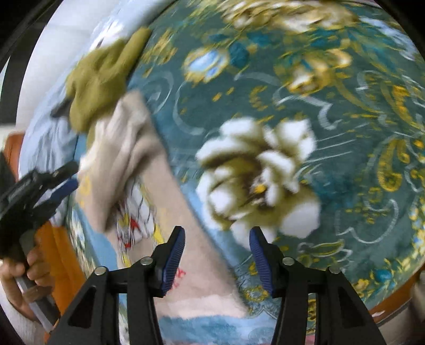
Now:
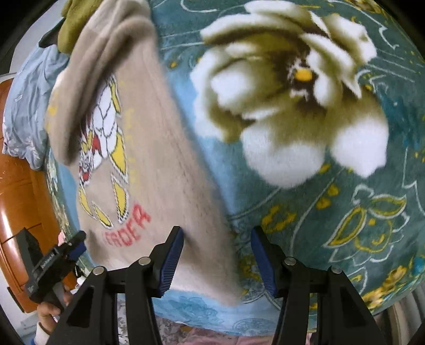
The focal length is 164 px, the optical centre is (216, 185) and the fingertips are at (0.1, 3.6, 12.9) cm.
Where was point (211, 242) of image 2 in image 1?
[221, 282]
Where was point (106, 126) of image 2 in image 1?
[142, 215]
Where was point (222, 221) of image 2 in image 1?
[227, 271]
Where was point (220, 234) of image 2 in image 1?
[226, 277]
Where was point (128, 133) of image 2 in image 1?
[164, 225]
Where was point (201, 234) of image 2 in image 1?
[216, 278]
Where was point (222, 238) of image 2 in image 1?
[228, 279]
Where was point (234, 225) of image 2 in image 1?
[235, 272]
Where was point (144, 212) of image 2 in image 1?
[181, 269]
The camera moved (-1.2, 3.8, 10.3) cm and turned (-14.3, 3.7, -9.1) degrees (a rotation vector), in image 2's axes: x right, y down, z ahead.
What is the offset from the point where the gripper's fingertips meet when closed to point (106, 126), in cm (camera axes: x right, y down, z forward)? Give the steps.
In image 1: (142, 215)
Lens distortion: too large to triangulate
Estimated depth: about 14.9 cm
Right of the camera: about -12.7 cm
Down from the camera: about -6.8 cm
Offset = (right, down, depth) - fingertips = (-12.7, -6.8, 14.9) - (0.1, 3.6, 12.9) = (-12.8, -10.4, 2.0) cm
Is that point where the fingertips would close? no
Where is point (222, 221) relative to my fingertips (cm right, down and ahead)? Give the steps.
In image 1: (227, 271)
Lens distortion: too large to triangulate
Estimated depth: about 11.9 cm
Right of the camera = (x - centre x) * depth / focal length = (222 - 216) * 11.9 / 164 = 0.4 cm
Down from the camera = (y - centre y) * depth / focal length = (221 - 185) * 11.9 / 164 = 2.6 cm
Offset = (right, down, depth) - fingertips = (0.4, 2.6, 11.9) - (0.1, 3.6, 12.9) = (0.3, -1.0, -1.0) cm
Is that point where the fingertips would close? maybe
